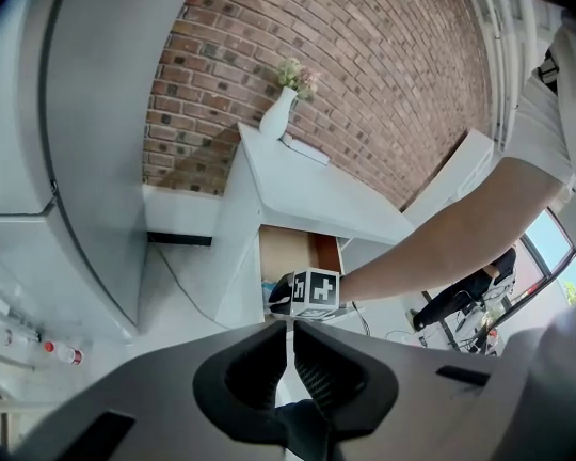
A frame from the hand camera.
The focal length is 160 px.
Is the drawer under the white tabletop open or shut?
The drawer is open.

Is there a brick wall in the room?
Yes, there is a brick wall behind the white furniture.

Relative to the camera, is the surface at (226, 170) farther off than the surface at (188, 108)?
yes

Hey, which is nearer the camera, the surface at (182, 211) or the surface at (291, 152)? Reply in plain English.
Weighing the surface at (182, 211) against the surface at (291, 152) for camera distance, the nearer is the surface at (291, 152).

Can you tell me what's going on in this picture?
A camera above a dark gripper looks into a room where an arm reaches toward a white table with a drawer, near a cube with black-and-white markings, with a brick wall behind.

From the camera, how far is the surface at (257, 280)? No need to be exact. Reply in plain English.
Judging by eye, the surface at (257, 280) is 337 millimetres from the camera.

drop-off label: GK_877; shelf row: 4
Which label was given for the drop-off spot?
GK_877

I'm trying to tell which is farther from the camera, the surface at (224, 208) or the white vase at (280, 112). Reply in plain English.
Between the surface at (224, 208) and the white vase at (280, 112), the greater distance from the camera belongs to the surface at (224, 208).

